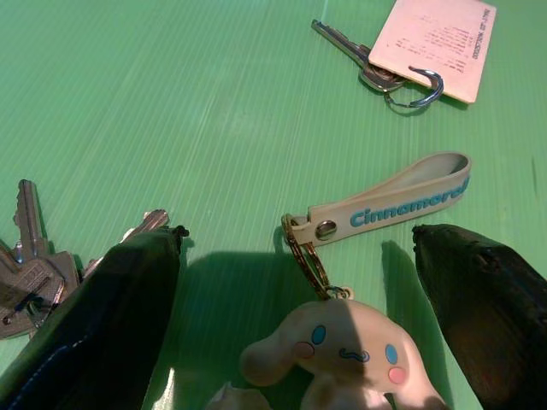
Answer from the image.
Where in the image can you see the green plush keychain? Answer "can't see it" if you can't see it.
can't see it
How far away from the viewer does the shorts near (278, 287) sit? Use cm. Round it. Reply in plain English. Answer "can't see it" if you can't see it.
can't see it
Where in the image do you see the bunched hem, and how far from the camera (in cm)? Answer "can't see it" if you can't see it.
can't see it
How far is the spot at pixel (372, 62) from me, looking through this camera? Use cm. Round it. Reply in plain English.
Looks like 14 centimetres.
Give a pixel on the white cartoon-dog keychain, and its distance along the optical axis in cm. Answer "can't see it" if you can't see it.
(337, 354), 8 centimetres
